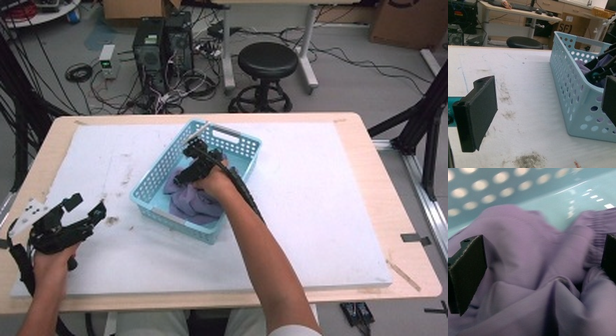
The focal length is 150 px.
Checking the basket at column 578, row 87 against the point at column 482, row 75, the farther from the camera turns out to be the point at column 482, row 75.
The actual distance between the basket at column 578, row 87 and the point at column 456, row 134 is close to 15.3 centimeters.
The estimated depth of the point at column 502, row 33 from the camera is 185.9 centimeters.
